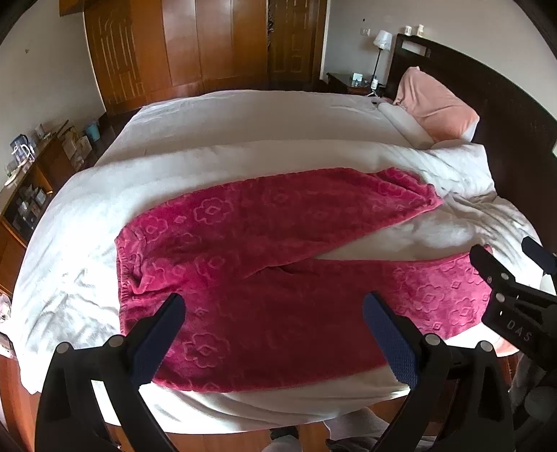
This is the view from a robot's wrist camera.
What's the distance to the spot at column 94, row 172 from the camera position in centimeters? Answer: 57.2 cm
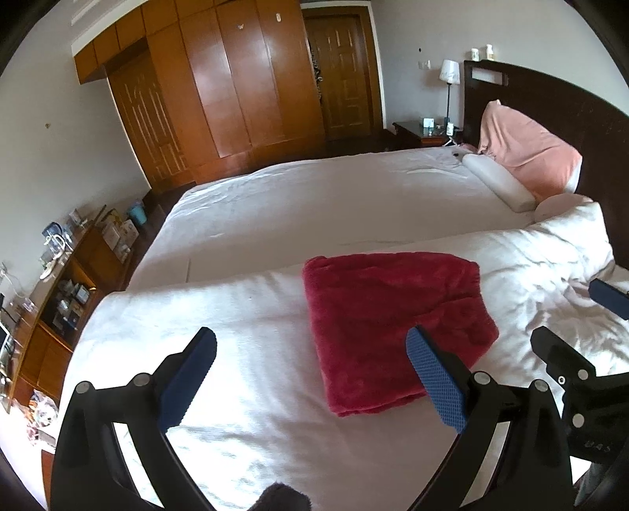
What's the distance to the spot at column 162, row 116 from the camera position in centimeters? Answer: 214.6 cm
